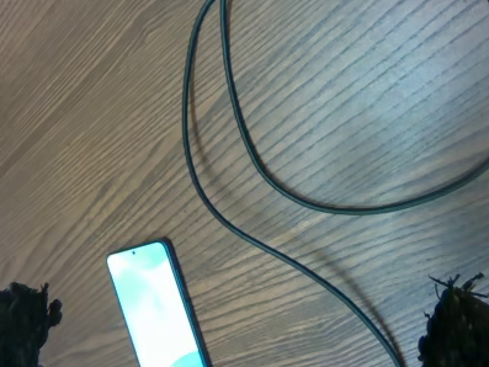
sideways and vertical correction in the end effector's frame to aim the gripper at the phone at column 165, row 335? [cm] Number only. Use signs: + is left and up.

(+7.0, -21.9)

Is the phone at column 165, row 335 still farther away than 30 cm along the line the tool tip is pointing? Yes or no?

no

